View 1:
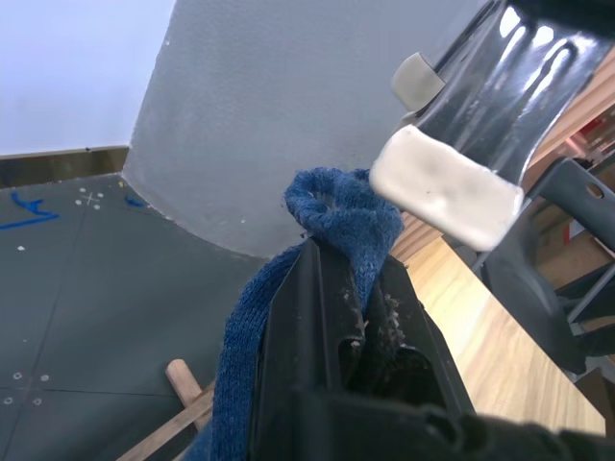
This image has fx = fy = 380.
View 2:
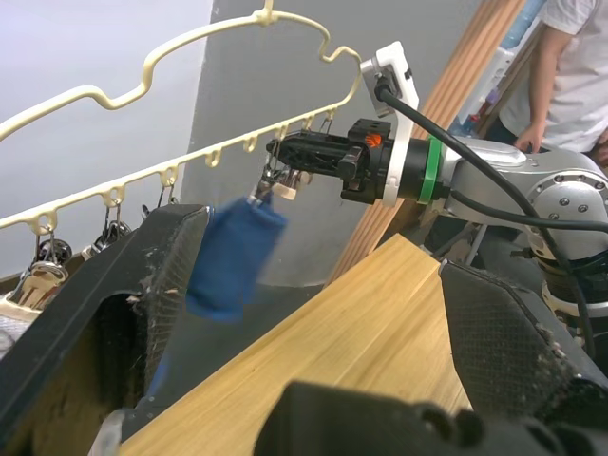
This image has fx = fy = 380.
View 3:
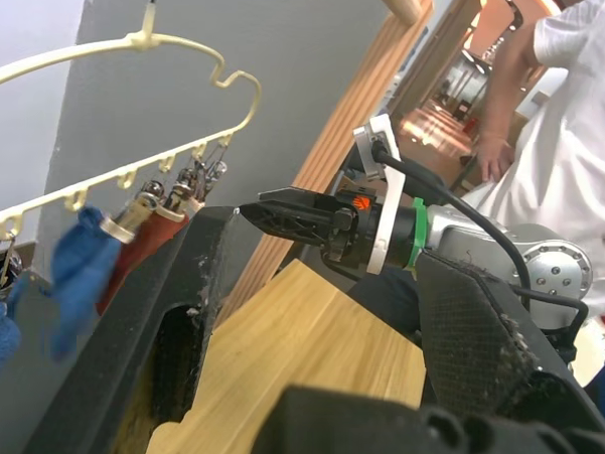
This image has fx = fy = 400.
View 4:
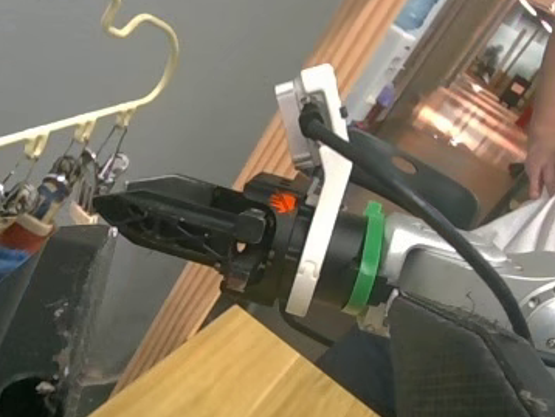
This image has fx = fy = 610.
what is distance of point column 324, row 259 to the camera 27.2cm
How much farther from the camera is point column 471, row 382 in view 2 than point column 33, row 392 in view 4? 2.7cm
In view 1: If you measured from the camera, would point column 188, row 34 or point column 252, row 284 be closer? point column 252, row 284
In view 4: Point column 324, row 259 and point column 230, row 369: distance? 38.6cm
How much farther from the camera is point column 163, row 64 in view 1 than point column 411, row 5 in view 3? 40.2cm
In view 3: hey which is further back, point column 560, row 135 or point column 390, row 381 point column 560, row 135
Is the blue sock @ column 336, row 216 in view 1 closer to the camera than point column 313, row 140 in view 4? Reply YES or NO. YES
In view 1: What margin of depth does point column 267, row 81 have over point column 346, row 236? 65.4cm
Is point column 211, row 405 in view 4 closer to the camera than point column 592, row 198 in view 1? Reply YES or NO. YES
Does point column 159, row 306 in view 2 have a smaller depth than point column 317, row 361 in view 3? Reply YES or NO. YES
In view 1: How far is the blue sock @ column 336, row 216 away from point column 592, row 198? 131.1cm
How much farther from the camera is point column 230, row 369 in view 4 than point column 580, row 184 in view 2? 39.2cm
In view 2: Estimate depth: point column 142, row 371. 6.9cm
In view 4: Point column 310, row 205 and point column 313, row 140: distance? 3.4cm
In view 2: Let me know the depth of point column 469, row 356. 8.8cm
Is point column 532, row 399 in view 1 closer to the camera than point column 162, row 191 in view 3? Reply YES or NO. NO
